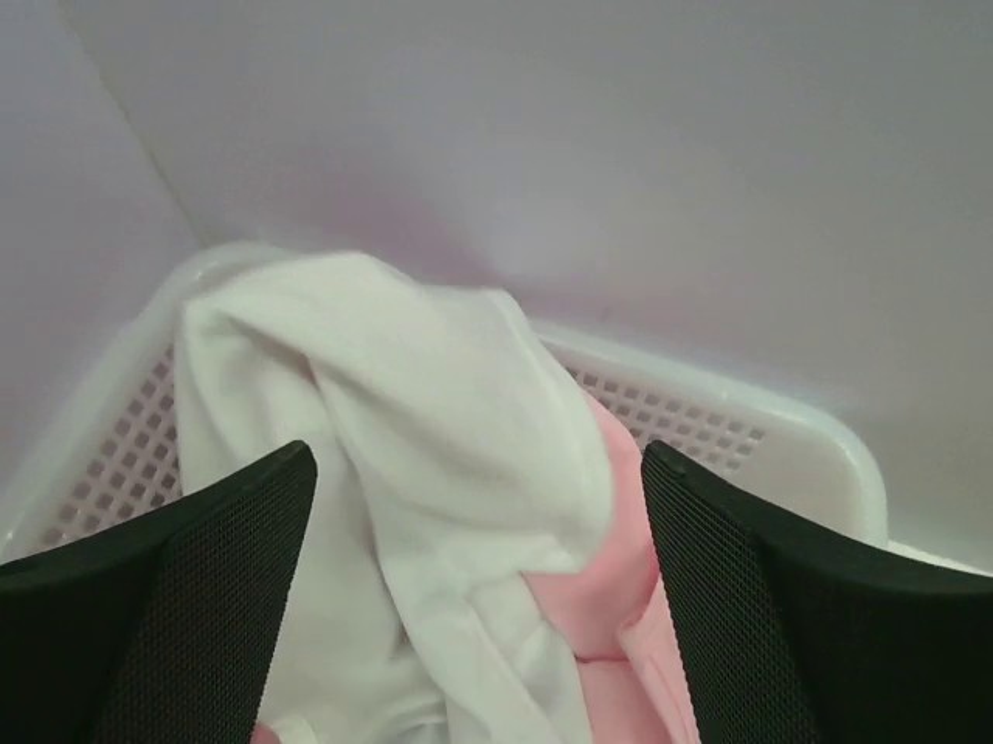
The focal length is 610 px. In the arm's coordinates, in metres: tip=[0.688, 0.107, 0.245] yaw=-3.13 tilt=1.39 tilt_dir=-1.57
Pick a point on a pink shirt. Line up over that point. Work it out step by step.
Pink shirt: at (605, 566)
Going straight down, the gripper lands at: (463, 562)
Offset right in the image ≈ 0.060 m
Offset up in the image ≈ -0.001 m
Image right, in the arm's axes = (cos(yaw), sin(yaw)) = (cos(-3.13), sin(-3.13)) = (-1.000, -0.012)
Image up, in the arm's axes = (-sin(yaw), cos(yaw)) = (0.012, -1.000)
Move = offset right * image right + offset up * image up = 0.060 * (-1.000, -0.012) + (-0.001) * (0.012, -1.000) = (-0.060, 0.000) m
Goal = tip + move = (0.688, 0.107) + (-0.060, 0.000) = (0.628, 0.107) m
Length of the move = sqrt((-0.060)^2 + 0.000^2) = 0.060 m
Already lined up (within 0.02 m)? 0.060 >= 0.02, so no
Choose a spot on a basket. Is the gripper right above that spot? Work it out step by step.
Basket: at (754, 422)
Going straight down, the gripper lands at: (463, 562)
Offset right in the image ≈ 0.133 m
Offset up in the image ≈ 0.063 m
Image right, in the arm's axes = (cos(yaw), sin(yaw)) = (cos(-3.13), sin(-3.13)) = (-1.000, -0.012)
Image up, in the arm's axes = (-sin(yaw), cos(yaw)) = (0.012, -1.000)
Move = offset right * image right + offset up * image up = 0.133 * (-1.000, -0.012) + 0.063 * (0.012, -1.000) = (-0.132, -0.065) m
Goal = tip + move = (0.688, 0.107) + (-0.132, -0.065) = (0.556, 0.042) m
Length of the move = sqrt((-0.132)^2 + (-0.065)^2) = 0.147 m
Lined up (within 0.02 m)? 0.147 >= 0.02, so no
